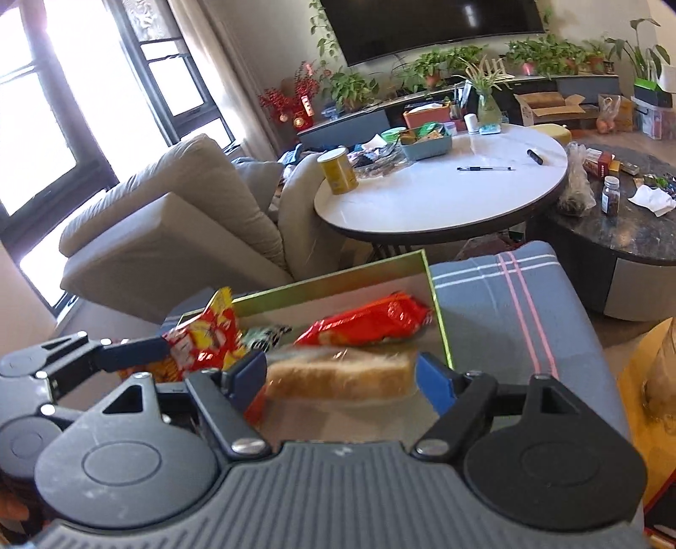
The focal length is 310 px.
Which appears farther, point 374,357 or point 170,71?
point 170,71

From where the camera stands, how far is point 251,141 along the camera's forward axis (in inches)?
80.31

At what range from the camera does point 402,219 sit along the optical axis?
2.128 feet

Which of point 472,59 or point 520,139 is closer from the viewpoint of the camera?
point 520,139

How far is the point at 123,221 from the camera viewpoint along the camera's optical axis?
0.495 meters

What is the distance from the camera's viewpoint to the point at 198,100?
1830mm

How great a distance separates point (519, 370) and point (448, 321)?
8.4 cm

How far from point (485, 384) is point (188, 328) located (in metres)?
0.227

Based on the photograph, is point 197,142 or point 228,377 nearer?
point 228,377

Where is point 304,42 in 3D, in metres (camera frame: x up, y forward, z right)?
(1.770, 1.825, -0.270)

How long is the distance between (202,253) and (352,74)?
78.11 inches

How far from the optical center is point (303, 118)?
210.0 centimetres

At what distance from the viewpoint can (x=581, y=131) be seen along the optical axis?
1.429 meters

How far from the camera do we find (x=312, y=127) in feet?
6.880

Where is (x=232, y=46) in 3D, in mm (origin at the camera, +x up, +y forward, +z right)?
(1750, 1750, -810)

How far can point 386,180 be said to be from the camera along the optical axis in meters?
0.834

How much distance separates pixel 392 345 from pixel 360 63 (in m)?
2.371
